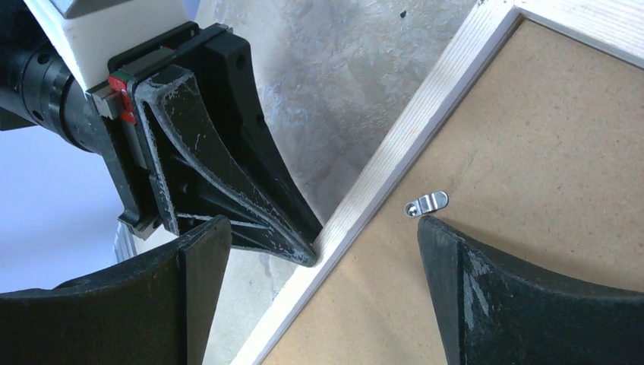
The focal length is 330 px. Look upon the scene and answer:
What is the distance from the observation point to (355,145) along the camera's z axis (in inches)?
7.93

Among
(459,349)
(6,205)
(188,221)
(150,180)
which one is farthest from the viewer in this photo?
(6,205)

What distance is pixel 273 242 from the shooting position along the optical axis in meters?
0.19

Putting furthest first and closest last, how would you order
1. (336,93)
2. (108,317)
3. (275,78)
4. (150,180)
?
(275,78) > (336,93) > (150,180) > (108,317)

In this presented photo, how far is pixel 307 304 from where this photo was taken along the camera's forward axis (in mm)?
217

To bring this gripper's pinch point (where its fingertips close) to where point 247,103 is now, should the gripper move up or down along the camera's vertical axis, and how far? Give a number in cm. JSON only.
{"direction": "up", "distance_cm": 5.7}

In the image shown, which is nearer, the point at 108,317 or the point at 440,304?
the point at 108,317

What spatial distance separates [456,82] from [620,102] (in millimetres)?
56

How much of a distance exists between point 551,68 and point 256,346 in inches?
9.65

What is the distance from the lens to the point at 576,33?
113 mm

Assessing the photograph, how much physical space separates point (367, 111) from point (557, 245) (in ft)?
0.38

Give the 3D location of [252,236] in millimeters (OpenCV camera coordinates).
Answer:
(-44, 28, 192)

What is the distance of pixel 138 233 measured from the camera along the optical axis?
175 mm

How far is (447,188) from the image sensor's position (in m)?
0.15

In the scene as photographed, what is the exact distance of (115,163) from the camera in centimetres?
14.9

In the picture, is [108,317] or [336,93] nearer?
[108,317]

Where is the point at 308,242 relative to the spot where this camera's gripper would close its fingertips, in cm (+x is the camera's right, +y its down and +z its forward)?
(-1.0, 1.6, 4.0)

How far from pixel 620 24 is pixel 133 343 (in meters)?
0.17

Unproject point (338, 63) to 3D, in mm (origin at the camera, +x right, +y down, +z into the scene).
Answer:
(7, -81, 215)

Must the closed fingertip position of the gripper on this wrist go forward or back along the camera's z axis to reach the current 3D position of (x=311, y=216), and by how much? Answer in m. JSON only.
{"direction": "forward", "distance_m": 0.045}

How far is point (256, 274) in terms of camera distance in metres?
0.27

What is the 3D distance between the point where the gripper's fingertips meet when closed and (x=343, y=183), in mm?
61

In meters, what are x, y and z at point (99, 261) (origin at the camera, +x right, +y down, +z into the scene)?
(-0.423, 0.135, 0.604)

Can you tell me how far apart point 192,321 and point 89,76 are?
0.10m

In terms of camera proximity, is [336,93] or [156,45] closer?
[156,45]

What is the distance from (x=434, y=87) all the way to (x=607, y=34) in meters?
0.06

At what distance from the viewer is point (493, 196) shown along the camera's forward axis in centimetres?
14.0
